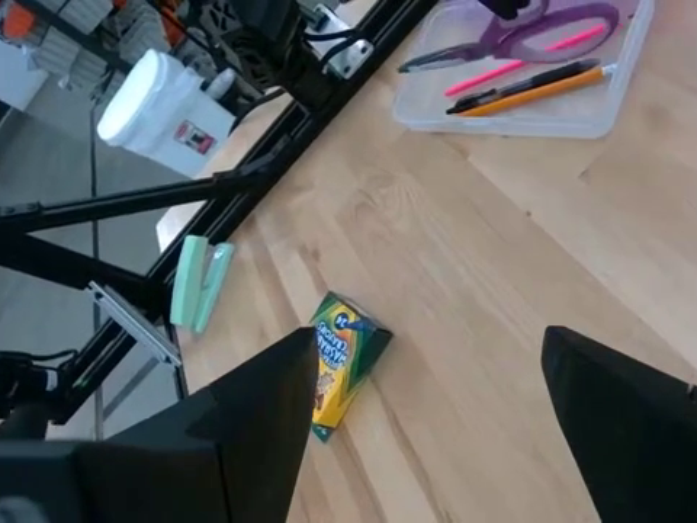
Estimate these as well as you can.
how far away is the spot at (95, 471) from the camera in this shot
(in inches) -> 1.5 inches
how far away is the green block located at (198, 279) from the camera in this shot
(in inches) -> 23.4 inches
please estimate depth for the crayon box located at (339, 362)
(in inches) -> 15.9 inches
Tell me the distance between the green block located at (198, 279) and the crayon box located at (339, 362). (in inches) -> 10.5 inches
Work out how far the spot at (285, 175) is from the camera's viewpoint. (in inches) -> 24.0 inches
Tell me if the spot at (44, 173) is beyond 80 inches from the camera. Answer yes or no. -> yes
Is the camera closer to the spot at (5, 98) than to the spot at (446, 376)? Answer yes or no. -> no
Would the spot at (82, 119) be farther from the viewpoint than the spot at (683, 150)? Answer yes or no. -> yes
